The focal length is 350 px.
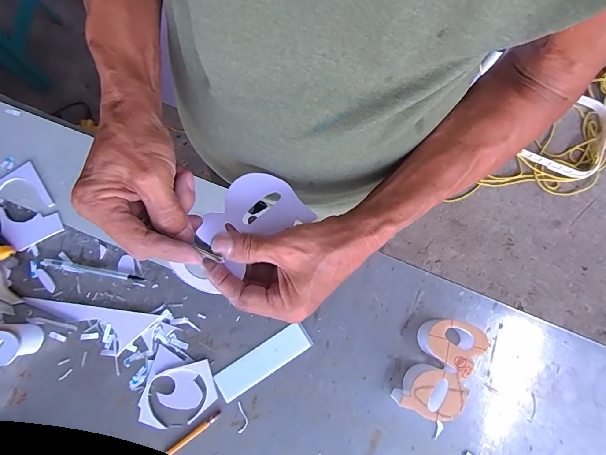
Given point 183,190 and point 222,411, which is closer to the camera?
point 183,190

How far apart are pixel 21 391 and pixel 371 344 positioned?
1.561ft

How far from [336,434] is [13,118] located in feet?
2.224

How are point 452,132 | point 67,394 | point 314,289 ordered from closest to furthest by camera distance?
point 314,289, point 452,132, point 67,394

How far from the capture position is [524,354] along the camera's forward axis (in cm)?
47.0

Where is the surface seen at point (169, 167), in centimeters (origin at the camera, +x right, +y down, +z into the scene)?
(-9.7, -4.4, 25.2)

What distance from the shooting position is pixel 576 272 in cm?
122.8

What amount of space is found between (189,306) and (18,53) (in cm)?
139.3

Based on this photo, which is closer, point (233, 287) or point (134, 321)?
point (233, 287)

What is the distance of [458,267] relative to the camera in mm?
1249

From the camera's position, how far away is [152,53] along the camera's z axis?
29.3 cm

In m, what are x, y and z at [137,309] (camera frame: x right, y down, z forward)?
(-0.232, 0.115, 0.490)

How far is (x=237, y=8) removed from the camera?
21.6 centimetres

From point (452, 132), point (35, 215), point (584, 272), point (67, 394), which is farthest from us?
point (584, 272)

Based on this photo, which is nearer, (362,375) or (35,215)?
(362,375)

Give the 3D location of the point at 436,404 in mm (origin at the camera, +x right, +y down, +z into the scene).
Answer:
(160, 213, 420)

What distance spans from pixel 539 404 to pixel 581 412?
2.09 inches

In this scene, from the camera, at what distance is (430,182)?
291mm

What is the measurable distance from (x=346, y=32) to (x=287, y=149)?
9.7 cm

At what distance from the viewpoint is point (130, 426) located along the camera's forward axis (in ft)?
1.504

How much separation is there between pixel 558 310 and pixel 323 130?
1351 millimetres

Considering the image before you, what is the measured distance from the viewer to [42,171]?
1.750 ft

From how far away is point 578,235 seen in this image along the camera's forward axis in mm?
1255
